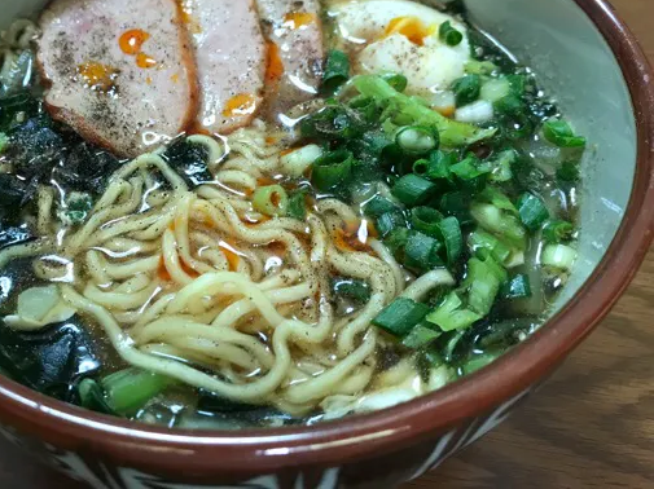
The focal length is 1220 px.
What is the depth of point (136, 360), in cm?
26.7
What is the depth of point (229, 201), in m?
0.294
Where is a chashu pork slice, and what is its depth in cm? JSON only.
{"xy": [118, 64], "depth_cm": 32.1}
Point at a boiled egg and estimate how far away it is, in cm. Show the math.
Pixel: (399, 40)
Opposite edges: (324, 3), (462, 71)
Apparent span = √((462 - 324)² + (71 - 3)²) = 154 px
Actual span ≈ 4.1 cm
Depth = focal length × actual span / apparent span = 1220 × 4.1 / 154 = 32.5 cm
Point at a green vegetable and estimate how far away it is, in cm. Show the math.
Pixel: (417, 113)
Opposite edges: (352, 80), (477, 141)
Apparent span = √((477 - 352)² + (141 - 80)²) = 139 px
Actual span ≈ 3.5 cm
Depth = focal length × actual span / apparent span = 1220 × 3.5 / 139 = 30.7 cm
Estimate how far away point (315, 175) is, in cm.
29.7
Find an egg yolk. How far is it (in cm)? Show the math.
Pixel: (408, 29)
Opposite edges: (386, 26), (431, 32)
Apparent span = √((431 - 386)² + (32 - 26)²) = 45 px
Actual span ≈ 1.2 cm
Depth = focal length × actual span / apparent span = 1220 × 1.2 / 45 = 32.5 cm
